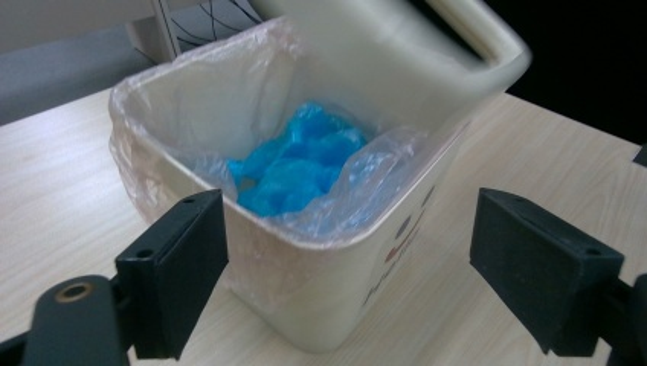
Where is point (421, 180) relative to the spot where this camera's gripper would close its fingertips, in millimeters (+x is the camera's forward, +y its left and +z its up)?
(24, -31, 7)

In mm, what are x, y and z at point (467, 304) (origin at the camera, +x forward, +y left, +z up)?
(247, -109, -92)

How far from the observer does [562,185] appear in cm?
33.5

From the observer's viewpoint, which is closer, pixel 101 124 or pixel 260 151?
pixel 260 151

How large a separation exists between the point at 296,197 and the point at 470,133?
263 millimetres

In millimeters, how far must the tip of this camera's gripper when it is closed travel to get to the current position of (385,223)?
23

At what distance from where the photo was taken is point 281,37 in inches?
9.50

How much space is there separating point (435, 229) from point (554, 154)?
0.189 meters

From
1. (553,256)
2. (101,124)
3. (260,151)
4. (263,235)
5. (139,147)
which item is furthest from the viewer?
(101,124)

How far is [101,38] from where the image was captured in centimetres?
201.5

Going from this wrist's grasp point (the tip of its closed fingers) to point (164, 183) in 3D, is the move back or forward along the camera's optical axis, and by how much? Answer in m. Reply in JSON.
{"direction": "forward", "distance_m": 0.048}

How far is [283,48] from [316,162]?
0.090m

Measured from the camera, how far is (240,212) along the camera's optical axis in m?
0.121

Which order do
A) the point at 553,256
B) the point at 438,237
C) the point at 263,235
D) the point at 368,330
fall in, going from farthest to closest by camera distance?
the point at 438,237
the point at 368,330
the point at 263,235
the point at 553,256

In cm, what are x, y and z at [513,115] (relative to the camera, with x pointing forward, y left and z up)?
(41.6, -24.3, 8.5)

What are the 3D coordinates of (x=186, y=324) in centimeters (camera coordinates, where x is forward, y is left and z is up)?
(7.4, 3.1, -3.2)

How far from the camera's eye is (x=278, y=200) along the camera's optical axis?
0.226m

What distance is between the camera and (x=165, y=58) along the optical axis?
5.676 feet

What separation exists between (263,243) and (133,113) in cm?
10.9

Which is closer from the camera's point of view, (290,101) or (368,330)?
(368,330)

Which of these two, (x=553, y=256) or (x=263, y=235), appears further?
(x=263, y=235)

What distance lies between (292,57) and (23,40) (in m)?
1.414

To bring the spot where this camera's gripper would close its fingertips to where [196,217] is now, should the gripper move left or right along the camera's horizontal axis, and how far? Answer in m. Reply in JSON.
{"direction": "left", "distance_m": 0.041}

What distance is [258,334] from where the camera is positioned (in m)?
0.228

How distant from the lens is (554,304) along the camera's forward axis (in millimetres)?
68

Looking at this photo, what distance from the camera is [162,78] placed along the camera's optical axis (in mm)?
187

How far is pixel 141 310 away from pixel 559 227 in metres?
0.089
